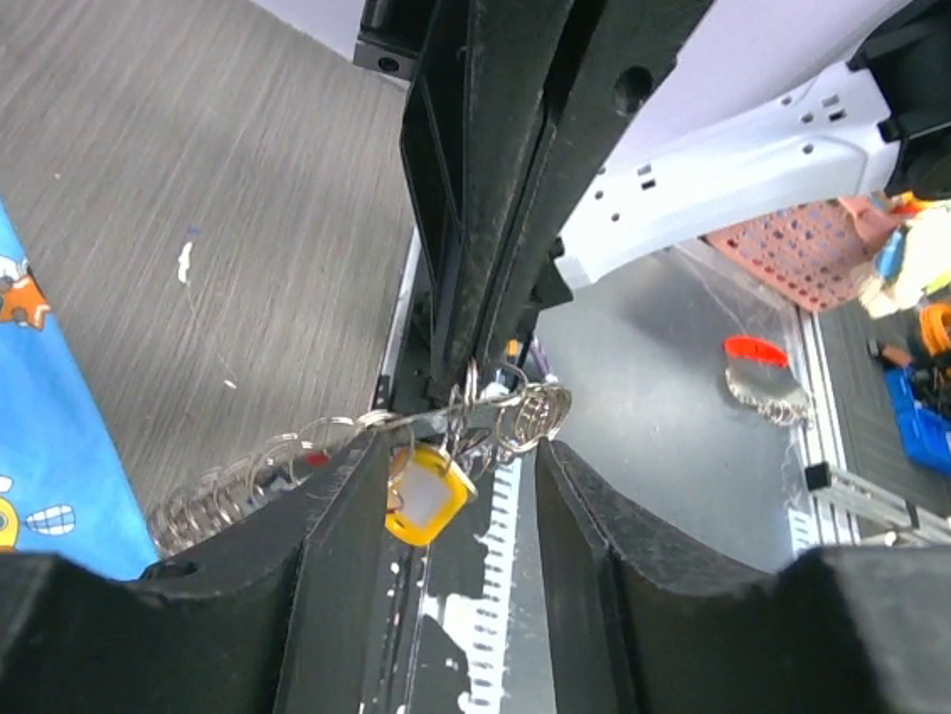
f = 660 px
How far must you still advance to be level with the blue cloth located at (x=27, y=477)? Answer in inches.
around 3.5 inches
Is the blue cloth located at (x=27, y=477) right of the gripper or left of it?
left
